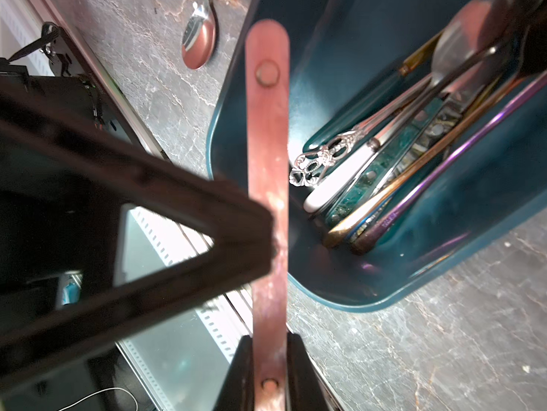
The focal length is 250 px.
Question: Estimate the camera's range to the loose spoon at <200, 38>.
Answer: ~0.228m

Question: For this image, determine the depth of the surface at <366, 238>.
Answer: ~0.203m

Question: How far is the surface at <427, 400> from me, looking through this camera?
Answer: ~0.240m

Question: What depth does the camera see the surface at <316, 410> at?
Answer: ~0.064m

